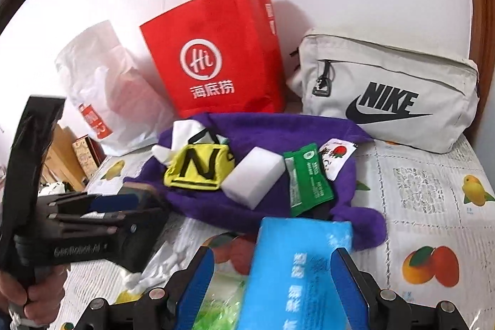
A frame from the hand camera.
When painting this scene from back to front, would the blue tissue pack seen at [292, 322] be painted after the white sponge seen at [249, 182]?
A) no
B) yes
B)
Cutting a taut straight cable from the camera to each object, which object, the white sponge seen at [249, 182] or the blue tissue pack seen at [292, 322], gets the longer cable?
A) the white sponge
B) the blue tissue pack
A)
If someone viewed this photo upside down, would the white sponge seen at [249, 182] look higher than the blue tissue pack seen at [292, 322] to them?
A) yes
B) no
B)
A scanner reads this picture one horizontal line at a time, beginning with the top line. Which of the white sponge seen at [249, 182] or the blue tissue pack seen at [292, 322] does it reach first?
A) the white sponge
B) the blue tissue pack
A)
